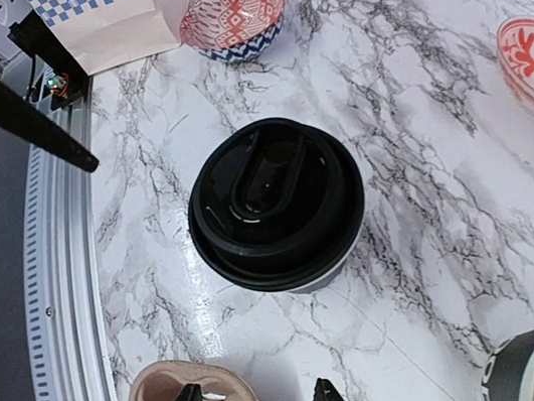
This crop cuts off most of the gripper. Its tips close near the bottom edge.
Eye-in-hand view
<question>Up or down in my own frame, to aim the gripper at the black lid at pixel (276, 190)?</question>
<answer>Up.</answer>
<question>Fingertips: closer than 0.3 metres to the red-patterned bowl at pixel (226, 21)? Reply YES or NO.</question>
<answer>NO.</answer>
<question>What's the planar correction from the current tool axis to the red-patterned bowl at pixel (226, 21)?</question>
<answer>Left 0.031 metres, up 0.144 metres.</answer>
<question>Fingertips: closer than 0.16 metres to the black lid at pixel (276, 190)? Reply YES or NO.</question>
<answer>YES.</answer>
